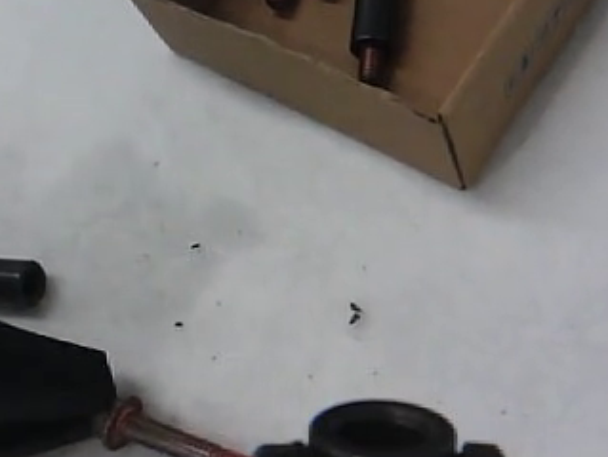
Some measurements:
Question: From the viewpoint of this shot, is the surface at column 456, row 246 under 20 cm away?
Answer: No.

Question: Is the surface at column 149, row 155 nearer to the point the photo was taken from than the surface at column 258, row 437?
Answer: No.

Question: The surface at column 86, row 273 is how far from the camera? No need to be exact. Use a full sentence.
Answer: From the lens, the surface at column 86, row 273 is about 38 cm away.

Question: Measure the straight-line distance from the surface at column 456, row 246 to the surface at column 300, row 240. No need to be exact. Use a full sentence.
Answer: The real-world distance between the surface at column 456, row 246 and the surface at column 300, row 240 is approximately 6 cm.

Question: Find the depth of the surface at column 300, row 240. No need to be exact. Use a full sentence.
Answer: The surface at column 300, row 240 is at a depth of 35 cm.

